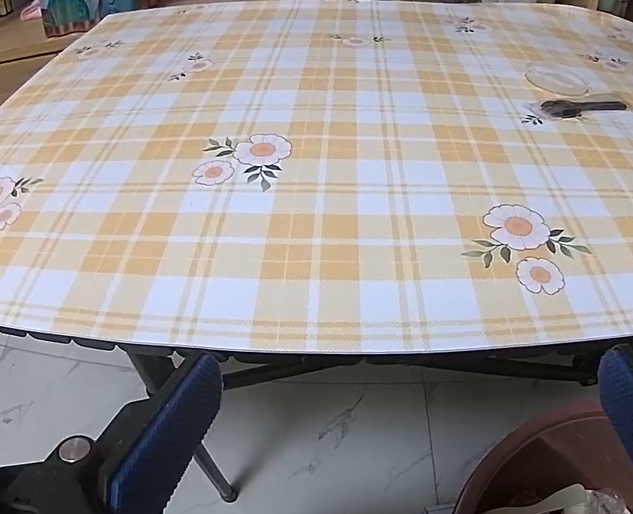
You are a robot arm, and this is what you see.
(1) At what distance from the camera does the surface at [236, 130] appear?
A: 33.3 cm
B: 71.0 cm
Solution: A: 33.3 cm
(2) Can you tell how far the surface at [571, 272] is from the camera?
A: 22.5 cm
B: 33.4 cm
C: 15.2 cm
D: 10.2 cm
Solution: A: 22.5 cm
(3) Under 40 cm from the camera, the surface at [506, 330]?
A: No
B: Yes
Solution: B: Yes
(4) what is distance of the surface at [417, 132] to the camera
A: 8.4 cm
B: 64.4 cm
C: 32.6 cm
D: 16.5 cm
Solution: C: 32.6 cm
(5) Tell me if the surface at [463, 276] is farther away than the surface at [292, 122].
A: Yes
B: No
Solution: B: No
(6) Estimate how far from the lens the surface at [626, 10] is.
A: 63.6 cm
B: 13.4 cm
C: 29.2 cm
Solution: A: 63.6 cm
